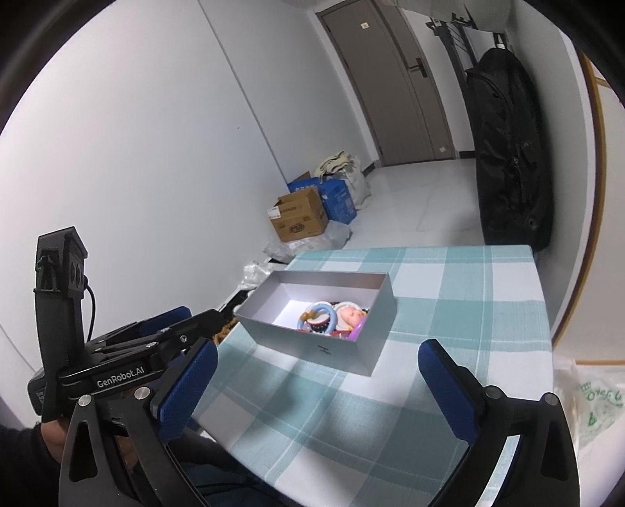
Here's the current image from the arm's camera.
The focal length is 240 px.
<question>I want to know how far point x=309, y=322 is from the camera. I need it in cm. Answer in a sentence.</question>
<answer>Along the camera's viewing axis, point x=309, y=322 is 31.3cm out.</answer>
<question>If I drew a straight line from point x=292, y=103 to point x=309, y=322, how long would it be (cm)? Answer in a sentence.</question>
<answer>The 3D distance between point x=292, y=103 and point x=309, y=322 comes to 171.3cm.</answer>
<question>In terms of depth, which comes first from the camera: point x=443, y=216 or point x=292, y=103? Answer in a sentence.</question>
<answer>Out of point x=443, y=216 and point x=292, y=103, closest to the camera is point x=443, y=216.</answer>
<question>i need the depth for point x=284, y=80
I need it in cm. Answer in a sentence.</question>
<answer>Point x=284, y=80 has a depth from the camera of 134.1cm.</answer>
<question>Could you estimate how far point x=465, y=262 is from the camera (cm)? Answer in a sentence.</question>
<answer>From where the picture was taken, point x=465, y=262 is about 30.4cm away.</answer>
